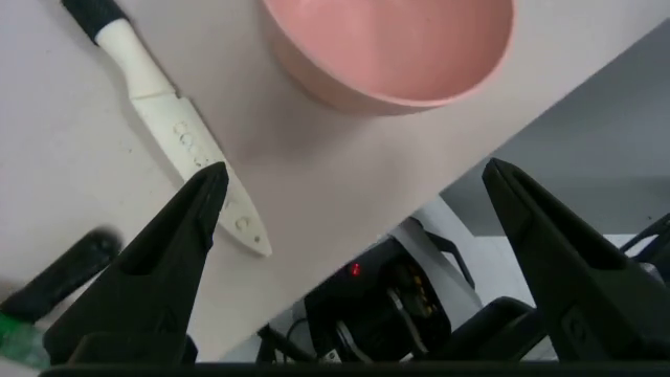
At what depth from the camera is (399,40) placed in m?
0.24

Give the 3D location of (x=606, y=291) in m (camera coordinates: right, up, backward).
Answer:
(0.059, -0.021, -0.073)

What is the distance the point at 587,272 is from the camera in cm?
7.8

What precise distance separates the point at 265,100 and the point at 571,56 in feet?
0.92

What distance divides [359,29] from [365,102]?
9.7 cm

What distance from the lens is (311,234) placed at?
21.6cm

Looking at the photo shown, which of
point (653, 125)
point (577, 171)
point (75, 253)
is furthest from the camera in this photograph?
point (577, 171)

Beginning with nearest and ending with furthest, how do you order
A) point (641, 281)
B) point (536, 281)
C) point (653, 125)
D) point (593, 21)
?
1. point (641, 281)
2. point (536, 281)
3. point (593, 21)
4. point (653, 125)

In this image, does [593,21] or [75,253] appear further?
[593,21]

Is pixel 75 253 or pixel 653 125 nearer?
pixel 75 253

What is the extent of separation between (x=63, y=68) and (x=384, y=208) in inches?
8.12

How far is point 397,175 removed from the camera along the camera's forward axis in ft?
0.78

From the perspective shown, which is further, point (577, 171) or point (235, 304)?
point (577, 171)

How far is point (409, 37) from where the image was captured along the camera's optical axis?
0.781 feet

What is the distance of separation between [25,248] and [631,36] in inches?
20.15

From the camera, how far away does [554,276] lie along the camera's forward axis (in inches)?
3.53

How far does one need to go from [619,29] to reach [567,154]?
1.126 feet

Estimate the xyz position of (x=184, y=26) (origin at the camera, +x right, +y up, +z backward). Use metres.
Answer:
(-0.093, 0.105, -0.213)

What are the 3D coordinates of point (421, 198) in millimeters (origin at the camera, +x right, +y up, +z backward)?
(61, -3, -241)

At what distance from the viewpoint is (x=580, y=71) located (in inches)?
12.09

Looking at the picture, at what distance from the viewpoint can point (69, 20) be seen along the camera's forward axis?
195 millimetres

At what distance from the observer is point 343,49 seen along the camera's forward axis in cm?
23.9

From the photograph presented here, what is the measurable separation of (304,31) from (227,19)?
0.05 m
